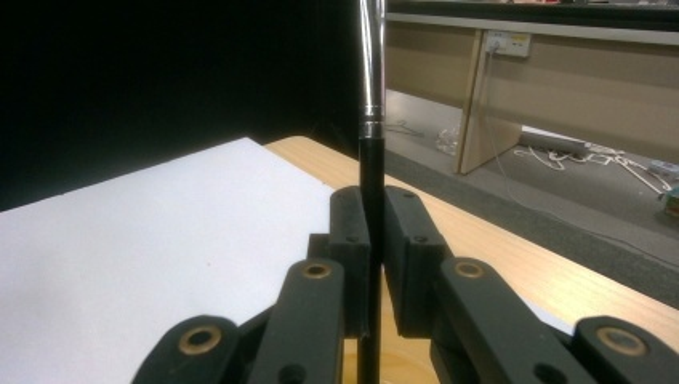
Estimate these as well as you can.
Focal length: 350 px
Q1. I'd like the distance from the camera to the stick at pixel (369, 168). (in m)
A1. 0.09

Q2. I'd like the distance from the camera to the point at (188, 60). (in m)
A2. 0.80

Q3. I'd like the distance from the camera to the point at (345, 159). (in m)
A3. 0.51

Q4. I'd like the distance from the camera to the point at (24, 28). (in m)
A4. 0.56

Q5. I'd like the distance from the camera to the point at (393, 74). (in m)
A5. 1.91

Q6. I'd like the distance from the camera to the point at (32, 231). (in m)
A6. 0.35

